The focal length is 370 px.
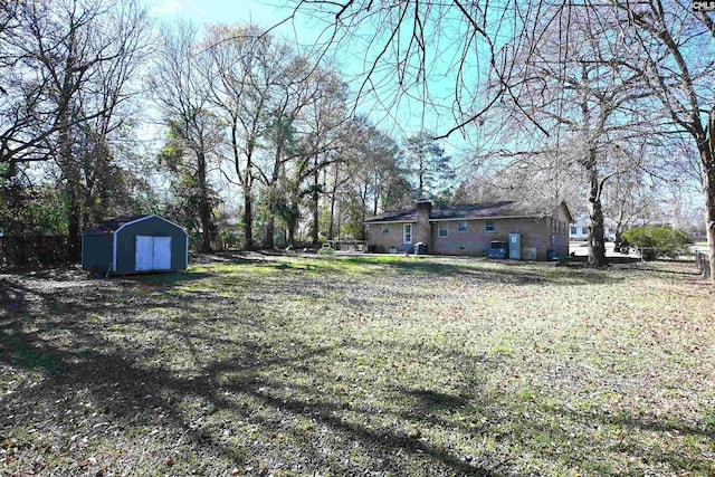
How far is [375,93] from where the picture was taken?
238 centimetres

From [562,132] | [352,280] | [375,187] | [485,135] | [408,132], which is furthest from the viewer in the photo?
[375,187]

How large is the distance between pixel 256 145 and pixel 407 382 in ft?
76.6

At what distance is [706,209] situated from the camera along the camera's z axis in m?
9.72

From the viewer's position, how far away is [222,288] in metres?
10.7

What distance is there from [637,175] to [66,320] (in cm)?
1397

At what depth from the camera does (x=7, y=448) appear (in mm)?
2885

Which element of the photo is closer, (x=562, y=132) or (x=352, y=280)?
(x=562, y=132)

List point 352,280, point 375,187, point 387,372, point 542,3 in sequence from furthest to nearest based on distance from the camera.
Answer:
point 375,187
point 352,280
point 387,372
point 542,3

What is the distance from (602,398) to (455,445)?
6.14ft

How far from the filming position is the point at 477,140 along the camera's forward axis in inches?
129

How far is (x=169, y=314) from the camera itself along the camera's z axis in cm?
743

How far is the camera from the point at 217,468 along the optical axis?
103 inches

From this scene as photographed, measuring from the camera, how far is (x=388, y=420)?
129 inches

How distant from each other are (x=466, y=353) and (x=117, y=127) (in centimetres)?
1571

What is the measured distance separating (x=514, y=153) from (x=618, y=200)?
29.3 ft

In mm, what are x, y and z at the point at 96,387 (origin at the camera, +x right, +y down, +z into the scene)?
(-2847, 1622, 4012)

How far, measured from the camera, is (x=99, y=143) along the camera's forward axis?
11.8m

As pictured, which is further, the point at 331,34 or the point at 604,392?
the point at 604,392

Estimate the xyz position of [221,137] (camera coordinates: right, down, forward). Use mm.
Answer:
(-8616, -6382, 23328)

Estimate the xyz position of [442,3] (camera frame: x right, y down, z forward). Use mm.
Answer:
(492, -1351, 2117)

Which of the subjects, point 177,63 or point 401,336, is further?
point 177,63

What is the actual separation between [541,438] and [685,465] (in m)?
0.91
